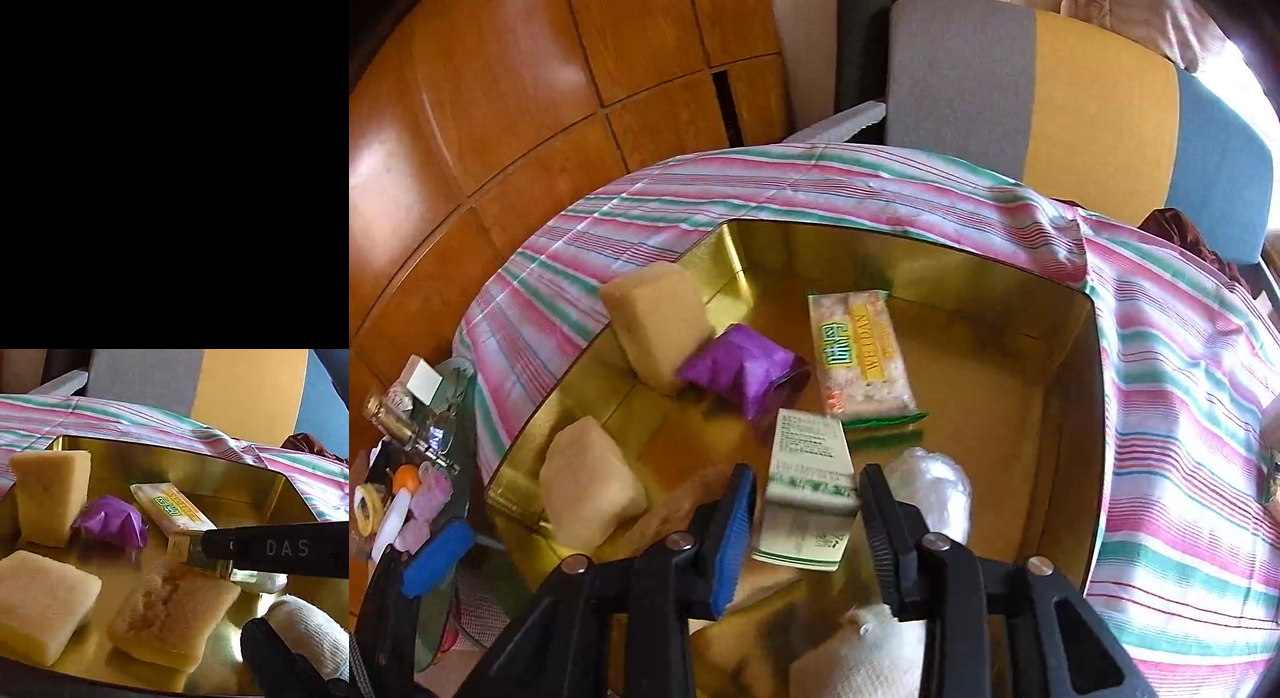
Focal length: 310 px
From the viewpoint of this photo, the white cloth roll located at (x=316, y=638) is 16.8 cm away.
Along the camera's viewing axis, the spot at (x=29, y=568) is 17.2 cm out.
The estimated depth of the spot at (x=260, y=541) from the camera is 11.9 cm.
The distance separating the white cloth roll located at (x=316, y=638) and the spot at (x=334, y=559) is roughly 10.1 cm.
